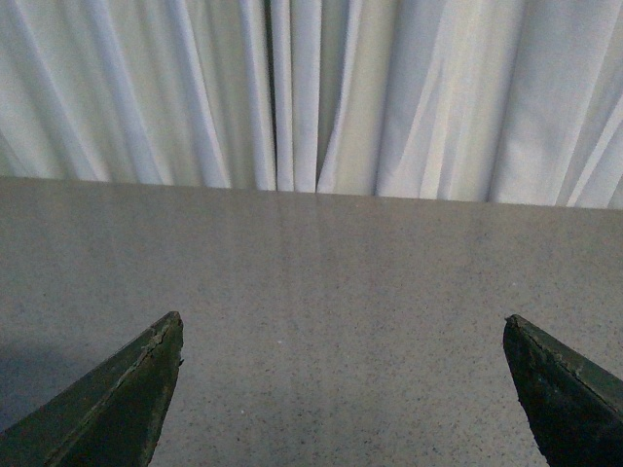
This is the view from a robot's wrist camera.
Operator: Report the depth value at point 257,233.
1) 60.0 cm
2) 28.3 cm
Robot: 1) 60.0 cm
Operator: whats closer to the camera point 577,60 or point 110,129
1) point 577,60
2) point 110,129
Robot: 1) point 577,60
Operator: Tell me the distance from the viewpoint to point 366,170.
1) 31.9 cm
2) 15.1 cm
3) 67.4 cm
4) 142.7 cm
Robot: 3) 67.4 cm
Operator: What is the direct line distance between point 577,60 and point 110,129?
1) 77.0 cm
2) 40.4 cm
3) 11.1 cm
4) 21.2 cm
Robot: 1) 77.0 cm
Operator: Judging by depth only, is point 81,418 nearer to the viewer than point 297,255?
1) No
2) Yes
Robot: 2) Yes
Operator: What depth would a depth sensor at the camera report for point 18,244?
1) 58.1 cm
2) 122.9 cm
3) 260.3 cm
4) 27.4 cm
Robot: 1) 58.1 cm
